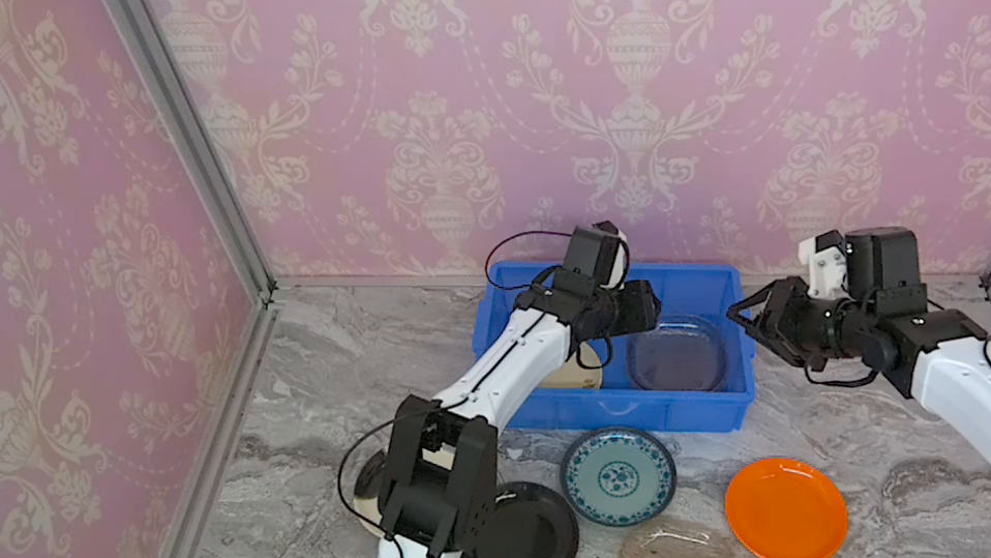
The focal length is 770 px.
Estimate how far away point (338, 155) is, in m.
1.092
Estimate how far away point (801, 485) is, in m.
0.980
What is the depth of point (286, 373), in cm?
112.5
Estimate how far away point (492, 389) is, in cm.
71.5
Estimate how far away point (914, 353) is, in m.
0.642
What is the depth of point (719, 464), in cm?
102.4
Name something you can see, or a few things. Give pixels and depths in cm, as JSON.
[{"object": "black round plate", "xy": [498, 547], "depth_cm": 93.7}]
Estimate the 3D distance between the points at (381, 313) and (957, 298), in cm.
90.9
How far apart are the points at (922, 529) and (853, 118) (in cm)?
54.8
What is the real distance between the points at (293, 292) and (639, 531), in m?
0.692
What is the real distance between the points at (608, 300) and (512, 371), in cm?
24.3
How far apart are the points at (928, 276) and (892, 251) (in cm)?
63.6
